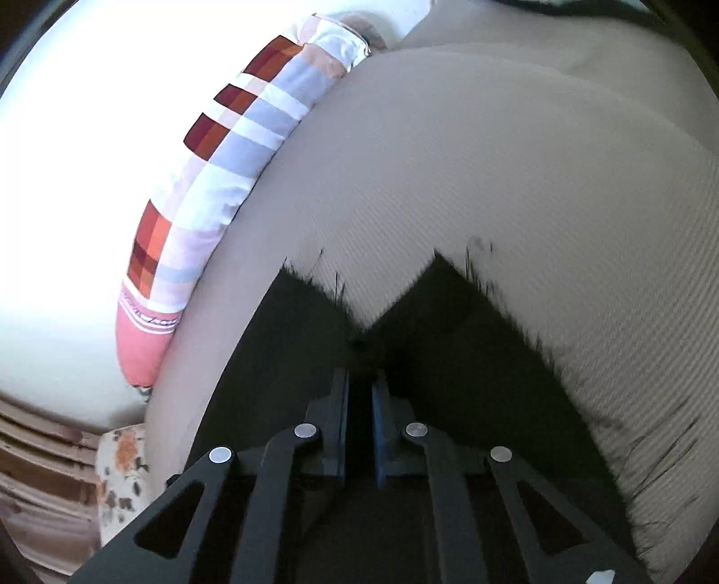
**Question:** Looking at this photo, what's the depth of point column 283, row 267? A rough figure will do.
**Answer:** Around 9 in.

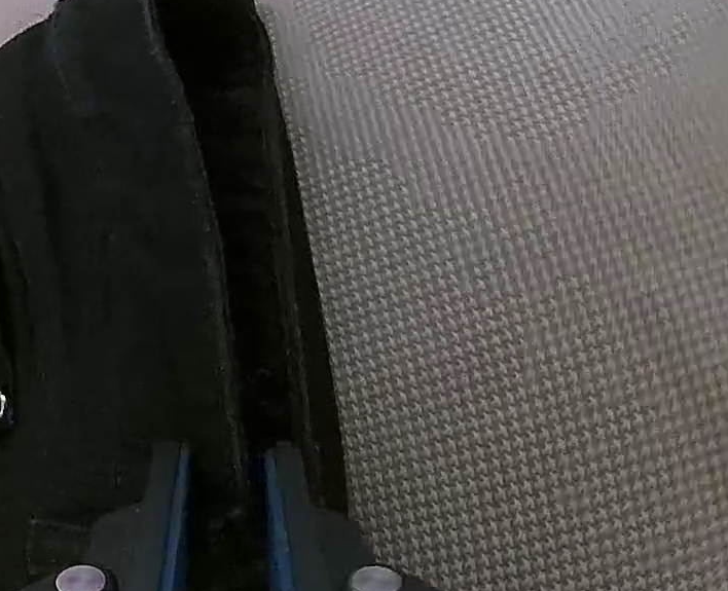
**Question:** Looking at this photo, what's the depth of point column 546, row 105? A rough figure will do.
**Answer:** Around 6 in.

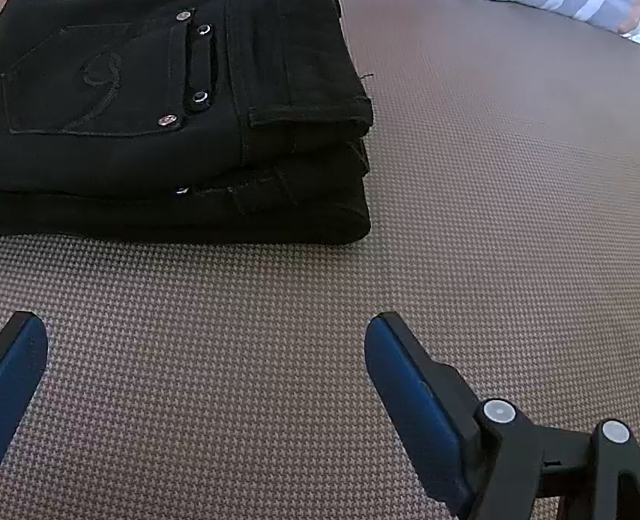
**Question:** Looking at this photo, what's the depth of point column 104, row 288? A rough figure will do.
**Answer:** Around 8 in.

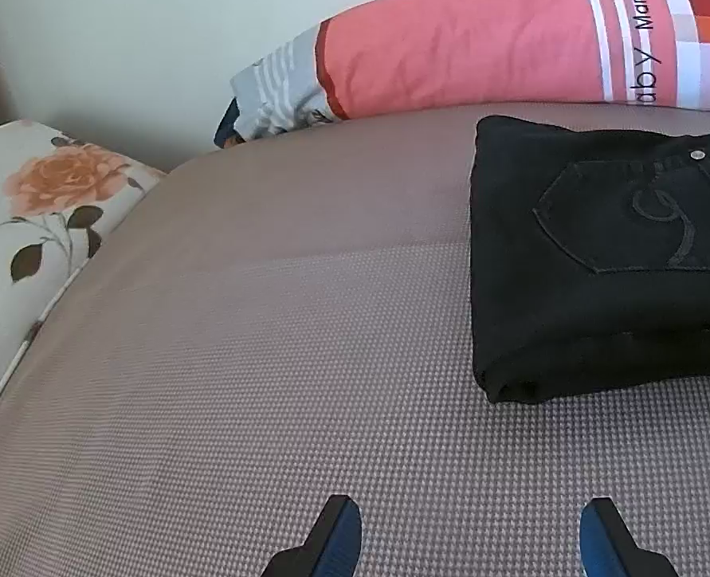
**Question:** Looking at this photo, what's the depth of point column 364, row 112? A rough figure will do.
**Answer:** Around 21 in.

